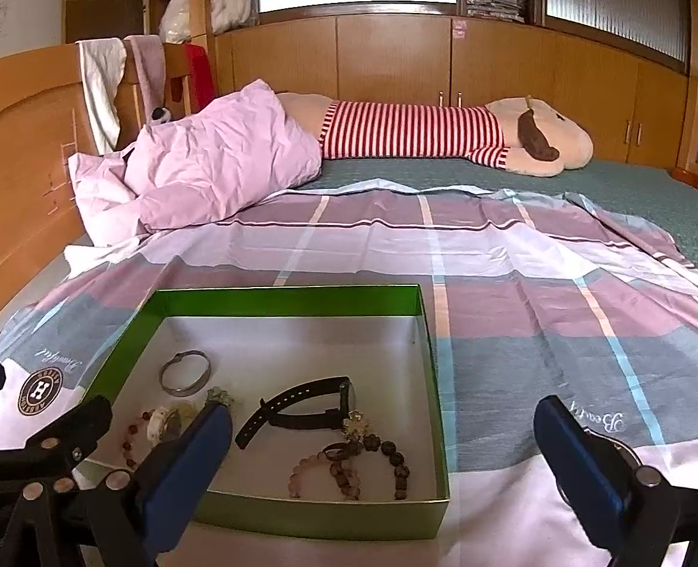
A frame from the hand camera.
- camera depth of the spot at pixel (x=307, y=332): 35.7 cm.
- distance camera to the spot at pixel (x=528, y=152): 83.8 cm.
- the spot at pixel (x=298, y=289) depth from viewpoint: 33.2 cm.
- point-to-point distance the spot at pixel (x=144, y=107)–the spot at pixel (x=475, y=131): 90.7 cm.
